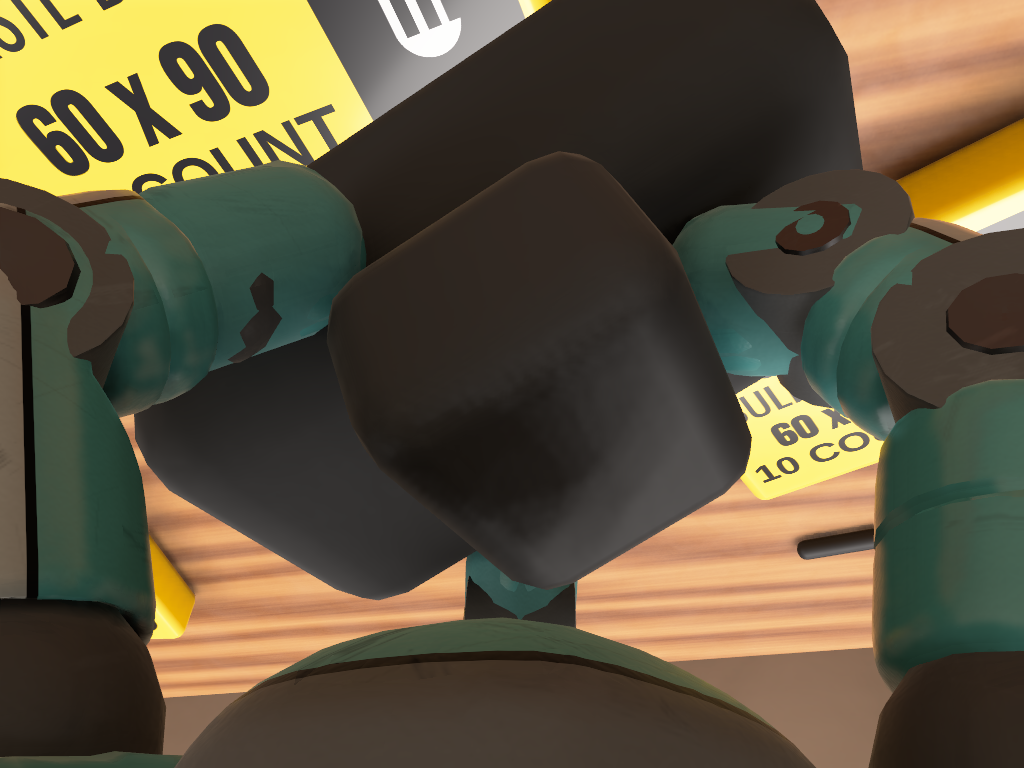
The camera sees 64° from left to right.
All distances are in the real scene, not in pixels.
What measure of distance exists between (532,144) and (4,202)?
6.3cm

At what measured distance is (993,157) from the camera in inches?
16.29

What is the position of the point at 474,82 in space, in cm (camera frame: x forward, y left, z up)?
(12.5, 0.6, 4.6)

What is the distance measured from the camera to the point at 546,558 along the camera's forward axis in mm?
104

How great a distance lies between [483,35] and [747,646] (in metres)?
0.697

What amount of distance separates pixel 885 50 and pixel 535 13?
341mm

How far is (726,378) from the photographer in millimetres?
98

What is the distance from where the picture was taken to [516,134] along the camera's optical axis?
0.113 m

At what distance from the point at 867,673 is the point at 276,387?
2.194 meters

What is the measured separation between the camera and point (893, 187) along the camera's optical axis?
0.092 meters

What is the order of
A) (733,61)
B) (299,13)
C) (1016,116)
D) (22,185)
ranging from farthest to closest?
(1016,116) > (299,13) > (733,61) > (22,185)

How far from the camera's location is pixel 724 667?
2084 mm

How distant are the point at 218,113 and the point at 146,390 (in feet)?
1.129

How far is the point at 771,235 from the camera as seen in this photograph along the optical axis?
9.6 centimetres

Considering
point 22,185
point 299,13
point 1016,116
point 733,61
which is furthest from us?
point 1016,116

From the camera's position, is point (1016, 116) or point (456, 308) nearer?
point (456, 308)

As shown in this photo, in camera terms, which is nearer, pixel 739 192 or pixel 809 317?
pixel 809 317

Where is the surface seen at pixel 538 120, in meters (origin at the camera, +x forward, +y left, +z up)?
(0.113, -0.004, 0.036)

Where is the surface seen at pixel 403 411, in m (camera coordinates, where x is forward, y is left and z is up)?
(0.082, 0.011, -0.003)

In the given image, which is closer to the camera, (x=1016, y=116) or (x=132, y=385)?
(x=132, y=385)

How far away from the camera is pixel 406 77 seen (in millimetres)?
370

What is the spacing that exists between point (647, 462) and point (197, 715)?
263.1 centimetres

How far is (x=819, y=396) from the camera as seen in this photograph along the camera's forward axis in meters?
0.102
